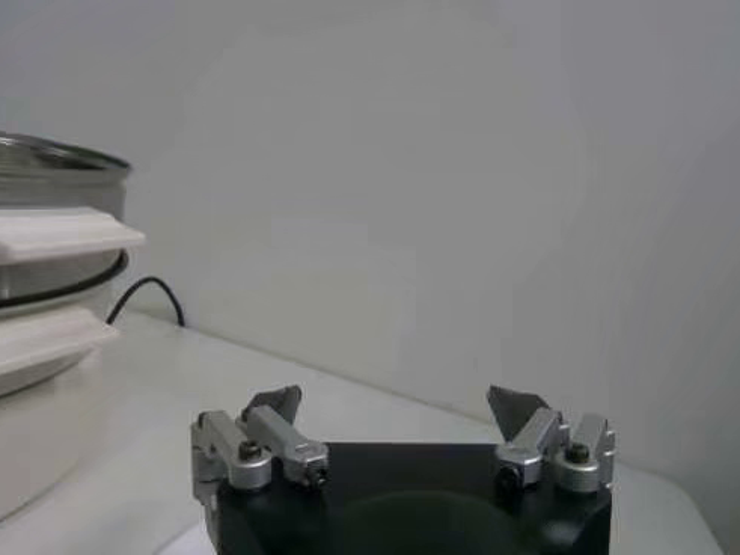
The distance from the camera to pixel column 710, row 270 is 45.9 cm.
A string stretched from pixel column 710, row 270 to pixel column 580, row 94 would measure 20.7 cm.
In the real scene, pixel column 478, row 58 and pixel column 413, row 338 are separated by 30.3 cm, point to point.
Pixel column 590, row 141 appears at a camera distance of 47.3 cm.
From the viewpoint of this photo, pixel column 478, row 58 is 49.4 cm away.
